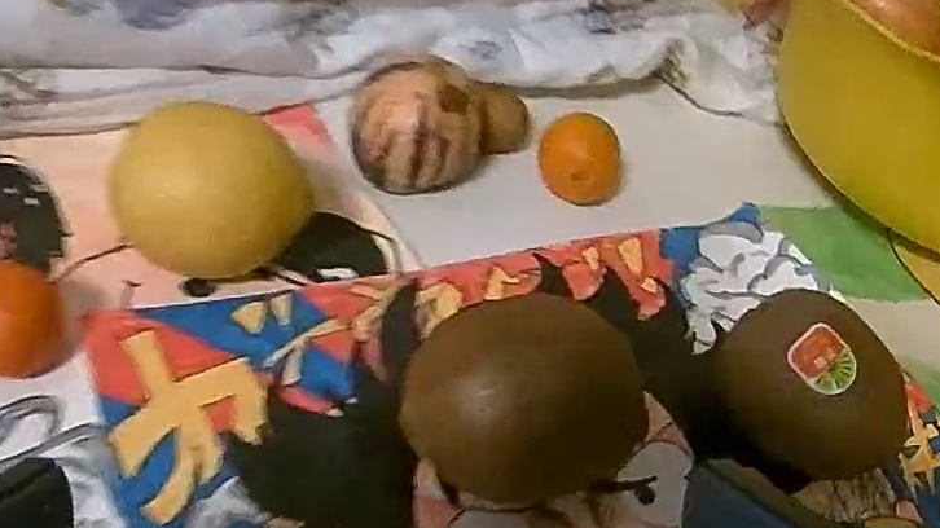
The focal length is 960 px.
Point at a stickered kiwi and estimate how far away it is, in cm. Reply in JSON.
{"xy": [808, 382], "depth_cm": 26.0}
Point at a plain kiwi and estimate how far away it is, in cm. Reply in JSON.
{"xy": [522, 396], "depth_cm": 24.0}
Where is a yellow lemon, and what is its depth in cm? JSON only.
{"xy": [209, 185], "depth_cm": 28.4}
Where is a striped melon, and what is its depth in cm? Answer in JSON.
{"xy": [420, 123], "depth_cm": 33.8}
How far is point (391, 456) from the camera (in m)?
0.268
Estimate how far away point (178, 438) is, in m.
0.257
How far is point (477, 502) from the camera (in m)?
0.260
